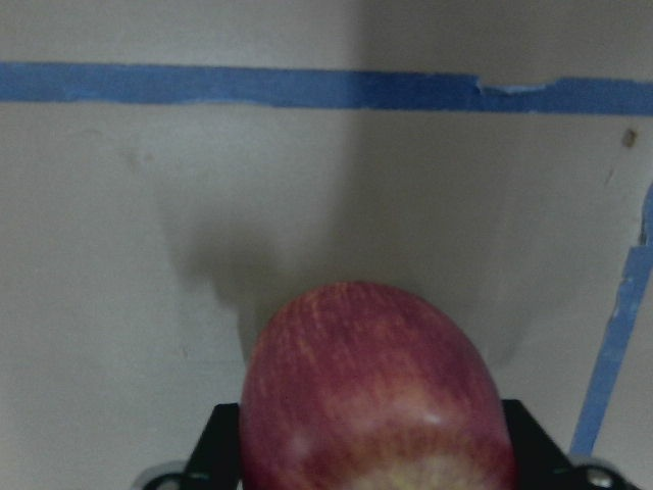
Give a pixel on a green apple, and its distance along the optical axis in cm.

not found

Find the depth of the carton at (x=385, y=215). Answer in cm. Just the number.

no carton visible

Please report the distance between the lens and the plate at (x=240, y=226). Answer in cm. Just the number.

not in view

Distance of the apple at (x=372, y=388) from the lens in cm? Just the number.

11.8

